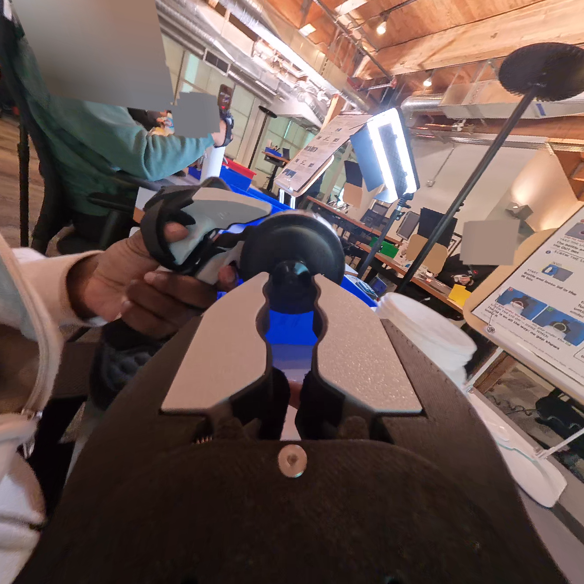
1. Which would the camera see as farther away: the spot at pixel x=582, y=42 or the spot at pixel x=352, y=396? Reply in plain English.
Checking the spot at pixel x=582, y=42 against the spot at pixel x=352, y=396, the farther from the camera turns out to be the spot at pixel x=582, y=42.
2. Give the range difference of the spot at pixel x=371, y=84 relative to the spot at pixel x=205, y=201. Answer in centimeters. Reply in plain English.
Subtracting the depth of the spot at pixel x=205, y=201 from that of the spot at pixel x=371, y=84 gives 441.6 cm.
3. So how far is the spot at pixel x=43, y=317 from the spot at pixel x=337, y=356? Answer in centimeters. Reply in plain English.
In the real scene, the spot at pixel x=43, y=317 and the spot at pixel x=337, y=356 are separated by 15.1 cm, point to point.
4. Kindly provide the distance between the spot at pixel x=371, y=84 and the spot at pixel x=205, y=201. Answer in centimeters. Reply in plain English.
The distance from the spot at pixel x=371, y=84 to the spot at pixel x=205, y=201 is 603.7 cm.
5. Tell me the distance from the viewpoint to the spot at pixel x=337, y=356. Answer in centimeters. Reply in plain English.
From where the picture was taken, the spot at pixel x=337, y=356 is about 7.9 cm away.
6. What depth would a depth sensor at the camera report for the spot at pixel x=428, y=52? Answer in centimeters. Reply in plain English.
Measured from the camera, the spot at pixel x=428, y=52 is 337.1 cm away.
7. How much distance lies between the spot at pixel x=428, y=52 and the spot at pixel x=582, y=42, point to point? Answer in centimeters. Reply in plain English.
The spot at pixel x=582, y=42 lies at a distance from the spot at pixel x=428, y=52 of about 173.2 cm.
